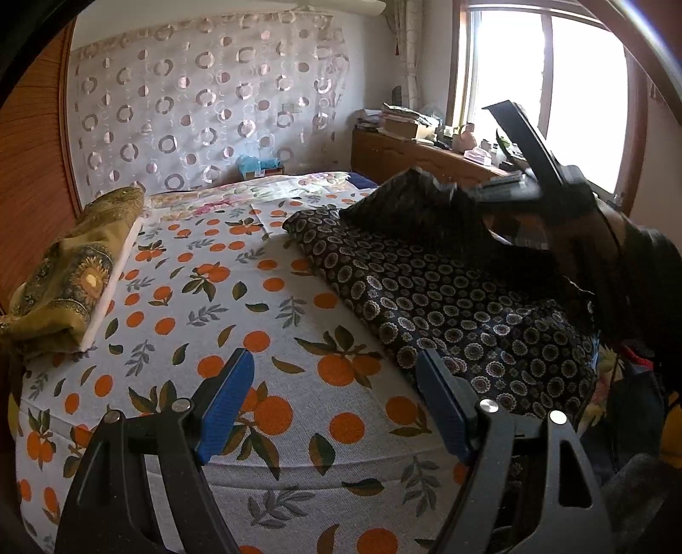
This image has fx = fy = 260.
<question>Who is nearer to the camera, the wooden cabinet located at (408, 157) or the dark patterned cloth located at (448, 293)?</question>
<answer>the dark patterned cloth</answer>
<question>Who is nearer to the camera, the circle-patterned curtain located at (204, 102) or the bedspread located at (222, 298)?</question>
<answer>the bedspread</answer>
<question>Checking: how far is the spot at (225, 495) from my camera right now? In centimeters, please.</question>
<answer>10.1cm</answer>
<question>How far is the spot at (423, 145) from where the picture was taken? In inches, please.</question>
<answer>60.8in</answer>
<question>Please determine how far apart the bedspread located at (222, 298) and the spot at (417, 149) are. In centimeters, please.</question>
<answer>177.6cm</answer>
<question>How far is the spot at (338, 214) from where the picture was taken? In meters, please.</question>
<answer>0.331m</answer>
